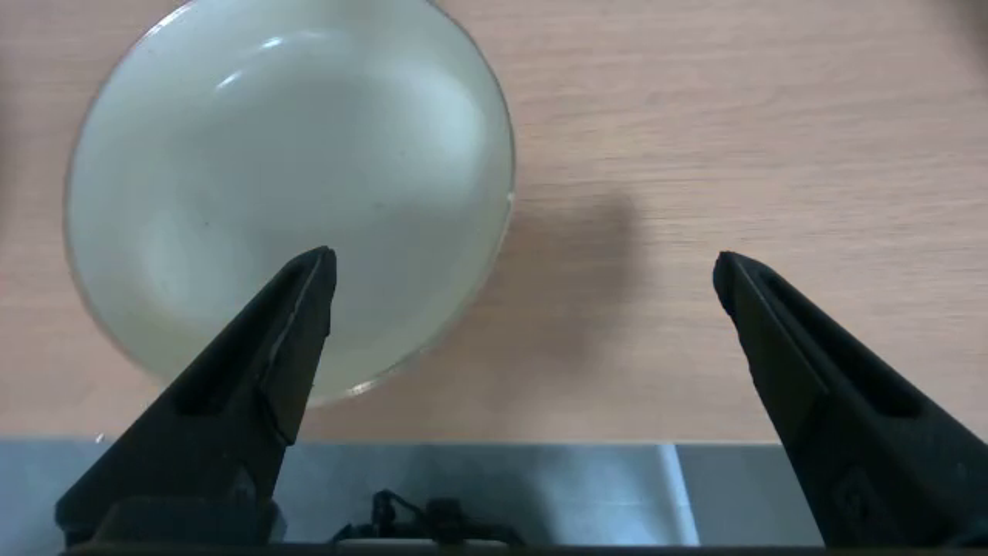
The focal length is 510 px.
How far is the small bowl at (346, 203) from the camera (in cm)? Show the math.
True size ≈ 15.5 cm
Edge pixels: (65, 203), (511, 203)
Size in pixels = 511 - 65 = 446 px
Distance = focal length · true size / size in pixels = 510 · 15.5 / 446 = 17.7 cm
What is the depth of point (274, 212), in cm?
19.2
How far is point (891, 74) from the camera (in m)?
0.185
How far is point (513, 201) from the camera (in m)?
0.184
